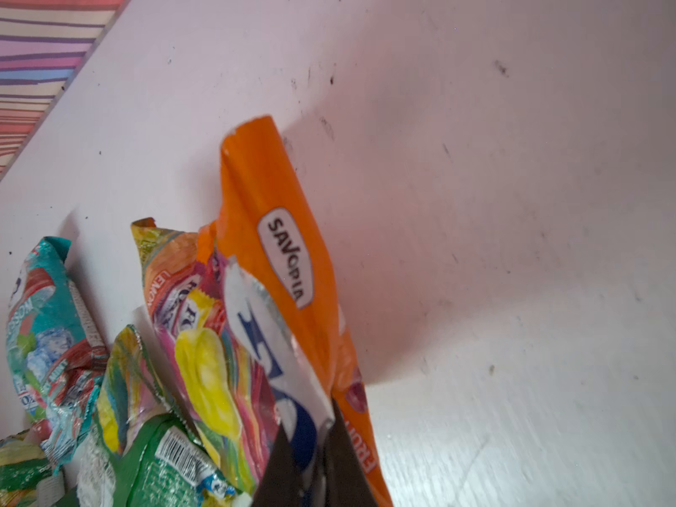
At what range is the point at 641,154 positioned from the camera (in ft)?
0.348

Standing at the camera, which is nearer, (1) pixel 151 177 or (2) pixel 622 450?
(2) pixel 622 450

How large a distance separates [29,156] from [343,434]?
0.390 meters

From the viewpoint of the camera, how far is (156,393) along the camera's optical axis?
17.1 cm

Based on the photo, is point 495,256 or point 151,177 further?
point 151,177

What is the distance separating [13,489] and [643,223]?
18.73 inches

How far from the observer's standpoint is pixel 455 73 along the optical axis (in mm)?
123

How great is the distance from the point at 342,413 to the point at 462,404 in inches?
2.88

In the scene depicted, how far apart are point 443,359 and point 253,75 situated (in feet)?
0.556

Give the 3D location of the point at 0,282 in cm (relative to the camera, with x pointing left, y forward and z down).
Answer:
(40.3, 29.5, 3.3)

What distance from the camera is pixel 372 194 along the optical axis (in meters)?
0.137

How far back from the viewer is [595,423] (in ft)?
0.373

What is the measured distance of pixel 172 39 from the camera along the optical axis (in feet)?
0.585

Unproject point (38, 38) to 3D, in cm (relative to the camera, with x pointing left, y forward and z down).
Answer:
(25.9, 21.7, -17.5)

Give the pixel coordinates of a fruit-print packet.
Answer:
[269,246]

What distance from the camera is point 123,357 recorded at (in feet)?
0.594

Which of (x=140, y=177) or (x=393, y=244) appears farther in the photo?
(x=140, y=177)

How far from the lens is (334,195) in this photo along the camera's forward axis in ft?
0.469
